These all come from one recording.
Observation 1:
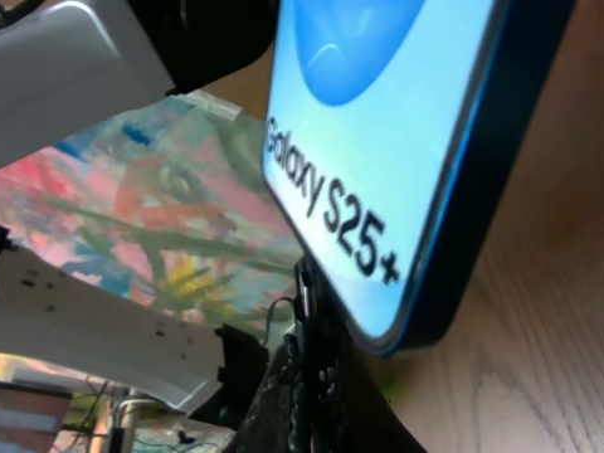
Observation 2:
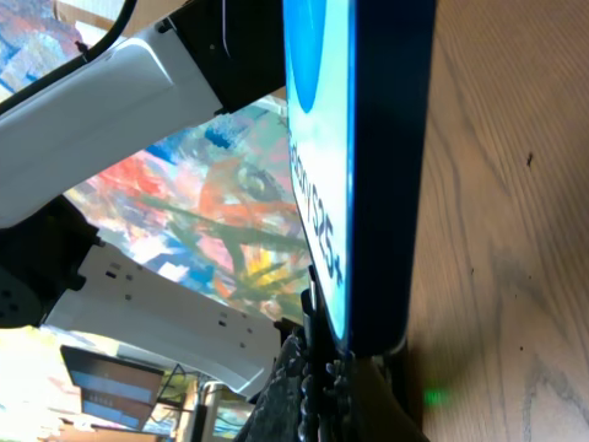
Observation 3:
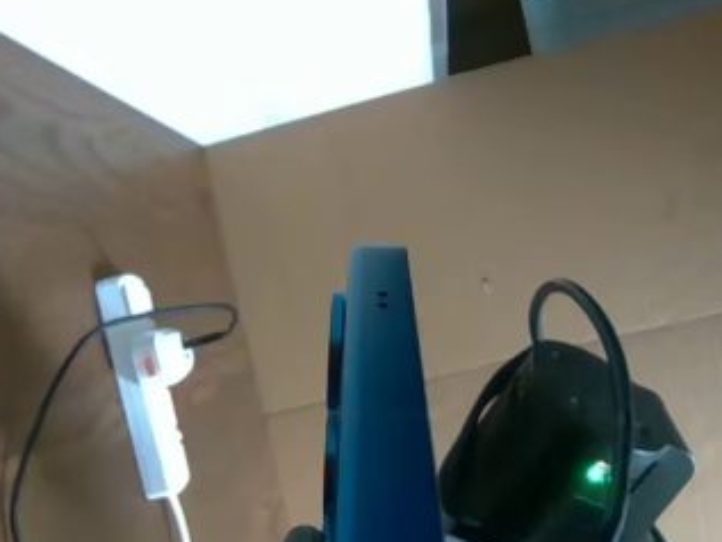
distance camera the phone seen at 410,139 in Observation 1 1.8 inches
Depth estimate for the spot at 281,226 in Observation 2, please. 44.8 inches
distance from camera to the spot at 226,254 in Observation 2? 49.7 inches
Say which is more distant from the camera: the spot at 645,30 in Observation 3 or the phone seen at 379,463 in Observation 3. The spot at 645,30 in Observation 3
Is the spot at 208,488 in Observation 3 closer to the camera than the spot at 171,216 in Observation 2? Yes
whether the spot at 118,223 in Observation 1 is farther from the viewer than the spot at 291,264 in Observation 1 No
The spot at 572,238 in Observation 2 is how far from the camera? 11.6 inches
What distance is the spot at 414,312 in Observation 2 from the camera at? 18.3 inches
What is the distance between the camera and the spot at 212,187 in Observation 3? 43.4 inches
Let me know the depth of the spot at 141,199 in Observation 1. 39.1 inches
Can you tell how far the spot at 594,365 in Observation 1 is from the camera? 10.0 inches
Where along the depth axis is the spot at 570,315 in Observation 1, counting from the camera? 10.8 inches
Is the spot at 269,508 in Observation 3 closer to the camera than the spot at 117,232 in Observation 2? Yes
